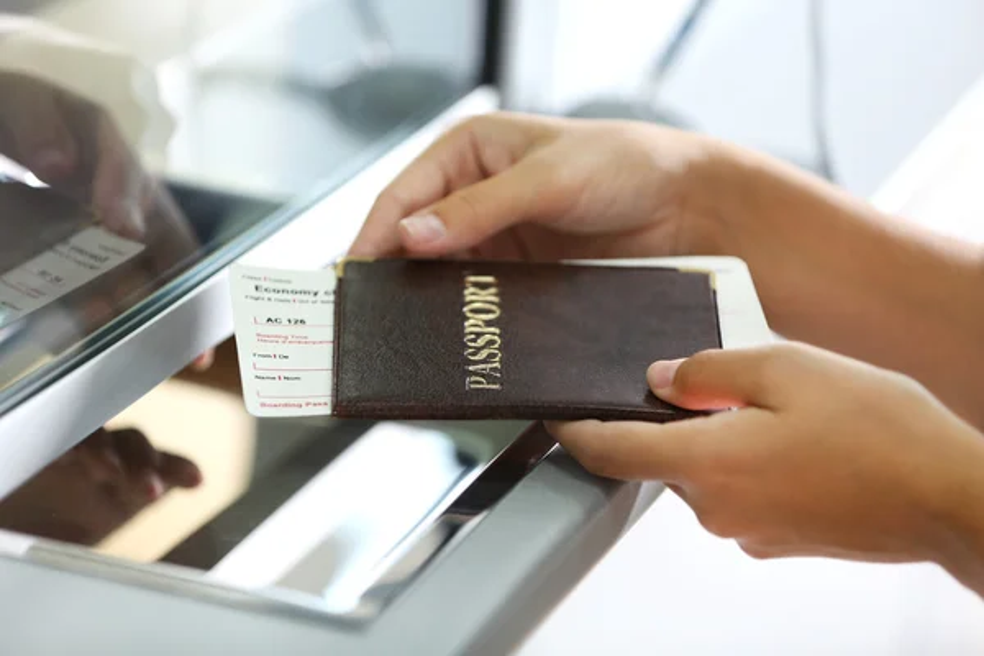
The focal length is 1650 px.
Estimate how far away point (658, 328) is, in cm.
58.7
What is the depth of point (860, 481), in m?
0.535
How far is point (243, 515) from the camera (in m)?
0.563
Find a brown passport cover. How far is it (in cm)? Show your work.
Pixel: (514, 332)
Edges: (337, 345), (717, 332)
Apparent size = √((717 − 337)² + (345 − 332)²) = 380 px
Real size ≈ 13.3 cm
Depth = focal length × real size / apparent size = 1650 × 13.3 / 380 = 57.8 cm
